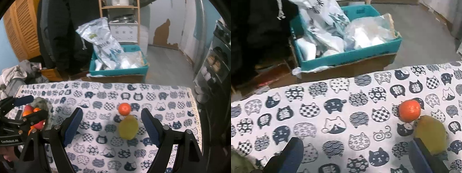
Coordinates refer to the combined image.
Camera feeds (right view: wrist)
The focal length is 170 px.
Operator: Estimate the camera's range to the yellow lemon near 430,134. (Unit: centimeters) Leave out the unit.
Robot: 29.0
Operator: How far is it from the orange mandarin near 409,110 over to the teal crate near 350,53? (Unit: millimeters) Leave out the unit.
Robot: 256
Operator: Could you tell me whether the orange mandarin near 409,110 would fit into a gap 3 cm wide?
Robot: No.
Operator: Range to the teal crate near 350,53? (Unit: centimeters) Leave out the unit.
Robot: 48.7
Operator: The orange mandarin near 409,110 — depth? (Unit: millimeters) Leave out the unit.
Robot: 327
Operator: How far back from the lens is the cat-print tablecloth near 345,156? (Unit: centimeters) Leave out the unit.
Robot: 29.3
